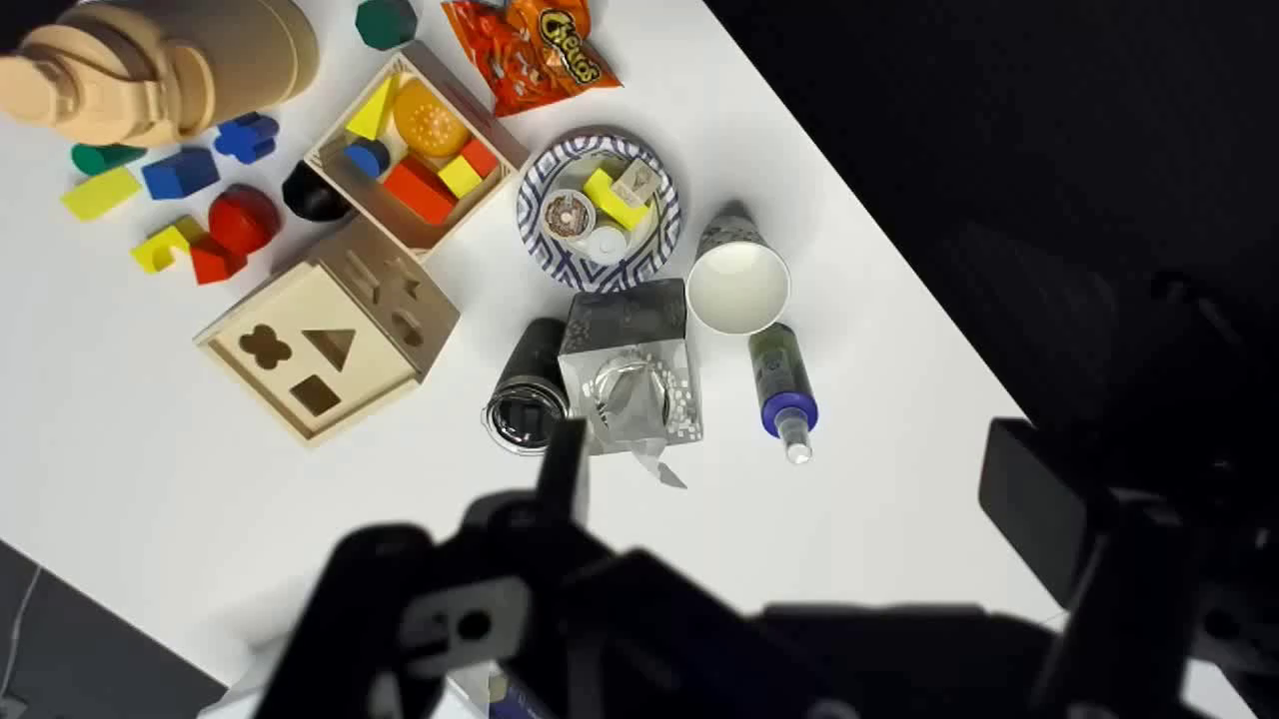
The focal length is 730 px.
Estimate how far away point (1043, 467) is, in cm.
13.5
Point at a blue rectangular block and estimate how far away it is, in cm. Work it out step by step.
Position in the image: (180, 176)
Endpoints: (149, 189), (212, 159)
Span in pixels = sqrt((212 - 149)**2 + (189 - 159)**2) = 70 px
Real span ~ 6.5 cm
Depth = focal length * real span / span in pixels = 730 * 6.5 / 70 = 67.8 cm
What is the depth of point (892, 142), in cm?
144.8
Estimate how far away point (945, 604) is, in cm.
96.1
